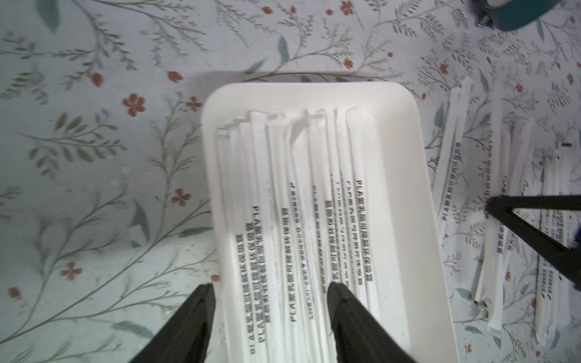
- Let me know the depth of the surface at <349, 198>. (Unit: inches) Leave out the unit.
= 7.5
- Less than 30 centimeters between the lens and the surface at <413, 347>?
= Yes.
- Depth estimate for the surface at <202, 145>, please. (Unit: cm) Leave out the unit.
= 16.1
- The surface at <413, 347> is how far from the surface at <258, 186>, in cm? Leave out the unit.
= 20.9
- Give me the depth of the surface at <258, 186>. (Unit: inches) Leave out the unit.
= 6.7
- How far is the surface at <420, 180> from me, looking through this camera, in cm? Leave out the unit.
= 18.6
